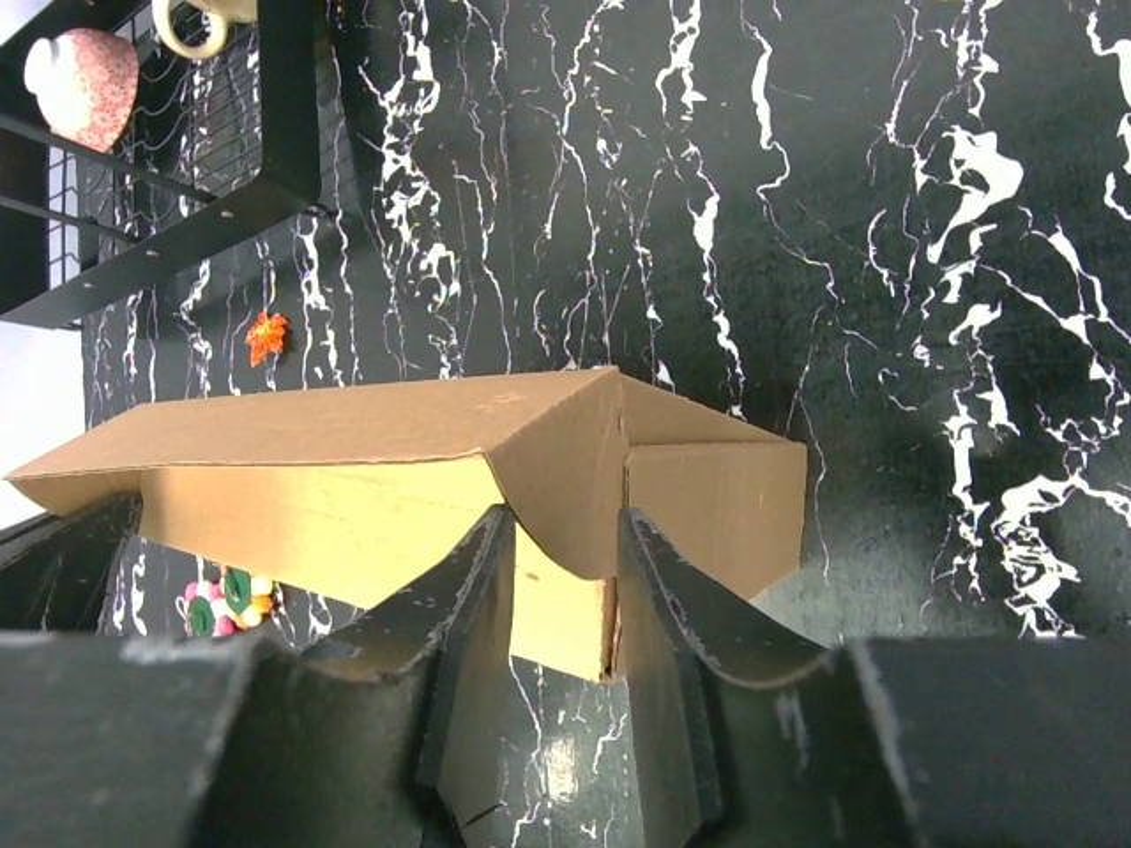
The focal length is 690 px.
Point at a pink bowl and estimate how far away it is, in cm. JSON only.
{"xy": [80, 75], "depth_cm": 61.4}
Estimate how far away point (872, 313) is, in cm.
31.6
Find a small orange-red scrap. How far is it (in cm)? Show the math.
Position in the image: (265, 336)
Endpoints: (262, 359), (269, 315)
Apparent span = √((269 − 262)² + (359 − 315)²) = 45 px
Real span ≈ 3.5 cm
Distance = focal length × real span / apparent span = 690 × 3.5 / 45 = 53.7 cm
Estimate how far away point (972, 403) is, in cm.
29.3
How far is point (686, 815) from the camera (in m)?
0.069
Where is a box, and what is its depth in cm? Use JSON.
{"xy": [336, 493], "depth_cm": 24.6}
